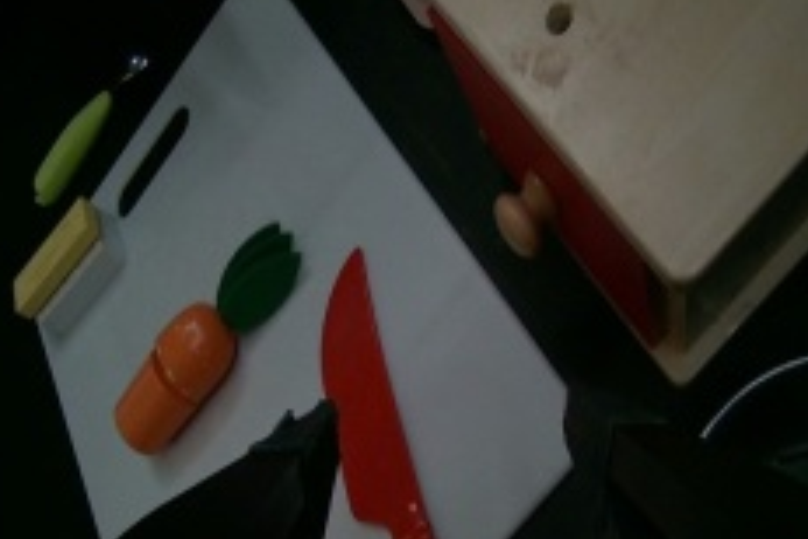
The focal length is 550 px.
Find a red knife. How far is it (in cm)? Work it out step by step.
Pixel: (383, 484)
Endpoints: (355, 514), (420, 497)
Apparent span = √((420 - 355)² + (514 - 497)²) = 67 px
Physical span ≈ 3.5 cm
Depth = focal length × physical span / apparent span = 550 × 3.5 / 67 = 28.7 cm
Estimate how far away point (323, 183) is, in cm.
33.4
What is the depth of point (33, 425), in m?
0.399
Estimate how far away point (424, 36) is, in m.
0.329
